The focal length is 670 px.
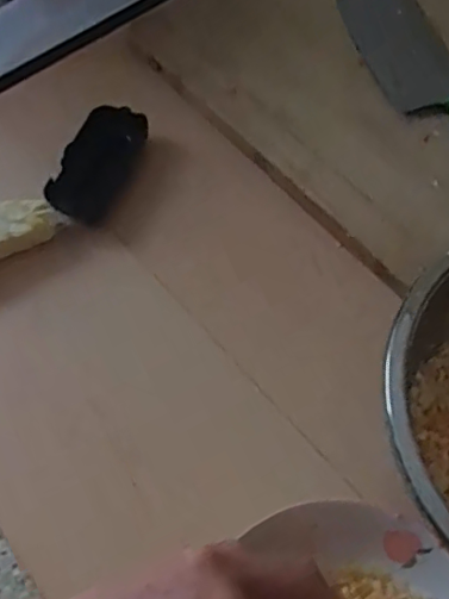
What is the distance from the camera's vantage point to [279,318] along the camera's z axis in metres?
0.560

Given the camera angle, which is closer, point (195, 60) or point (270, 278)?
point (270, 278)

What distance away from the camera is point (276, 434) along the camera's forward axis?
0.586 m

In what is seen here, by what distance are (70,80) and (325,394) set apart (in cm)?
37.2

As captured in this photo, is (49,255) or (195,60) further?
(195,60)

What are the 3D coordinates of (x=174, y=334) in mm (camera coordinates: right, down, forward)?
(-41, 29, 552)

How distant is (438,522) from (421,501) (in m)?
0.013

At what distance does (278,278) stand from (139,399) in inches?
6.02

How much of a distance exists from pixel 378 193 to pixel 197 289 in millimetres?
165

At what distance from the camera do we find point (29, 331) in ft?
1.672

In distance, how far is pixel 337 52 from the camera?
0.605m

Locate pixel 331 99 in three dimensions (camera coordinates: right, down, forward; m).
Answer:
(0.093, -0.173, 0.581)

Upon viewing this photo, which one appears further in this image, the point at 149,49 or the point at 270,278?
the point at 149,49

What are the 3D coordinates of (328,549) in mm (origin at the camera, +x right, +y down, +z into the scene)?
(62, 151, 399)

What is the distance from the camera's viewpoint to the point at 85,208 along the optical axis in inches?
21.35

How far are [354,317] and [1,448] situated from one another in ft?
0.990

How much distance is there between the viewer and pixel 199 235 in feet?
1.768

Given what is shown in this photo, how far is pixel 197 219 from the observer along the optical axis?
545 mm

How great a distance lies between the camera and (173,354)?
1.823 feet

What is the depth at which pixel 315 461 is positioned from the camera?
58.4cm
